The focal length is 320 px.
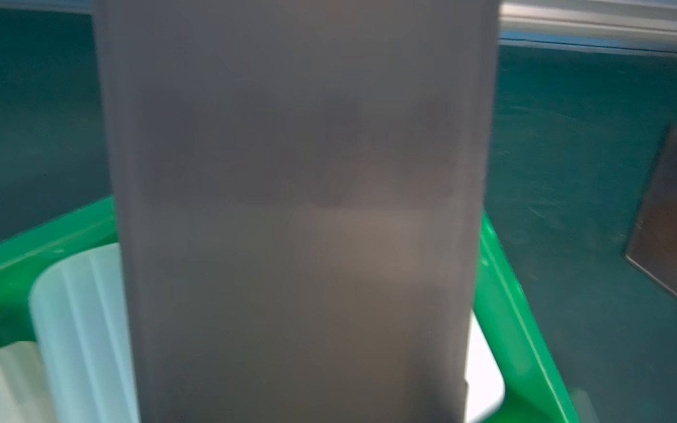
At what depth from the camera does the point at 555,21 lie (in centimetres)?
28.0

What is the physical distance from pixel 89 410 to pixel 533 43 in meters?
0.407

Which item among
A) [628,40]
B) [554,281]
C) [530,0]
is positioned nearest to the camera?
[530,0]

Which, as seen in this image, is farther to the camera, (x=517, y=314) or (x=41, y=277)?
(x=517, y=314)

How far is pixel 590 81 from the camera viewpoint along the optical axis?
0.330 meters

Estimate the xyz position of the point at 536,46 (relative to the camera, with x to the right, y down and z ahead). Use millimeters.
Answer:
(174, -136, 314)

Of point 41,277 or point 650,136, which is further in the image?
point 650,136

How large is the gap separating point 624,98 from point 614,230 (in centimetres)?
12.0

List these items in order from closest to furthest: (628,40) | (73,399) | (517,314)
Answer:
(73,399) < (517,314) < (628,40)

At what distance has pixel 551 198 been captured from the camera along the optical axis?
30.3 cm

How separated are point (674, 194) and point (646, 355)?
145mm

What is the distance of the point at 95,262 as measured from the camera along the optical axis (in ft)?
0.523

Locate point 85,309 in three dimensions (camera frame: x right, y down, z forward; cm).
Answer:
(-13.2, 4.8, 15.2)

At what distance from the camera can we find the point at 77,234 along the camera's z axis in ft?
0.520

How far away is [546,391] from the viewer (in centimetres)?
21.0

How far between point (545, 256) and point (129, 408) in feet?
1.060

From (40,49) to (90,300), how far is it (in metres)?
0.168

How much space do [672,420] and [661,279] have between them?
0.388 feet

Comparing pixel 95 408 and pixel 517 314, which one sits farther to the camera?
pixel 517 314

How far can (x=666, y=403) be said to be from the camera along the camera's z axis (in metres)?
0.312

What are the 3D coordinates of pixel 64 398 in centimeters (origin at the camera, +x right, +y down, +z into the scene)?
(-13.7, 8.7, 14.2)

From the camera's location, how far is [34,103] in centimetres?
19.6

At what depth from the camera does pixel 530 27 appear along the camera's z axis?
0.914 ft
